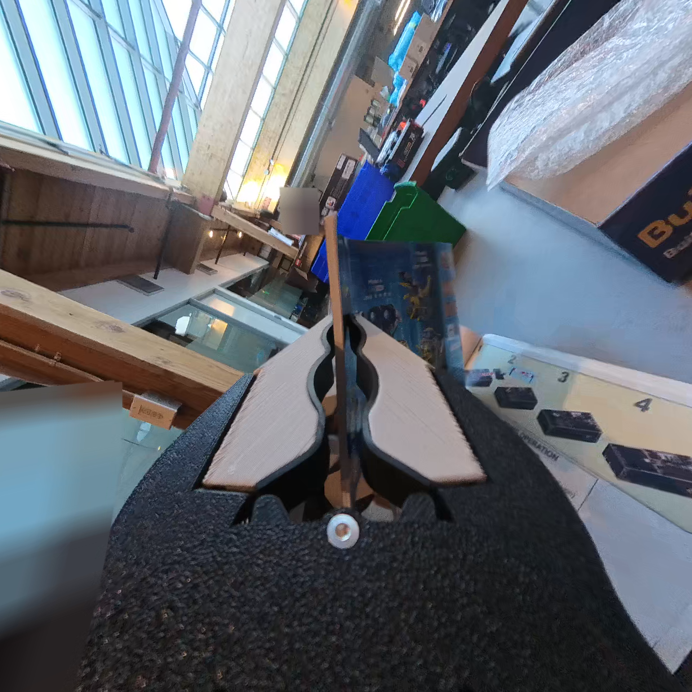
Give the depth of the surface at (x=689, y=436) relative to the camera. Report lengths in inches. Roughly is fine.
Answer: Maybe 5 in.
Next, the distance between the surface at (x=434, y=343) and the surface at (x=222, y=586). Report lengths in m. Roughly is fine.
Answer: My estimate is 0.18 m.
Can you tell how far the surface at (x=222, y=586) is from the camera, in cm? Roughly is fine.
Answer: The depth is 4 cm.
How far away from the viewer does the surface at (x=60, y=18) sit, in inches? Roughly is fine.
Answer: Estimated at 140 in.
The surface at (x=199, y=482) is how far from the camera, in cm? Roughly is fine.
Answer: Approximately 6 cm.
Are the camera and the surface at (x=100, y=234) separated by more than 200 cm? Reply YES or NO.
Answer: YES
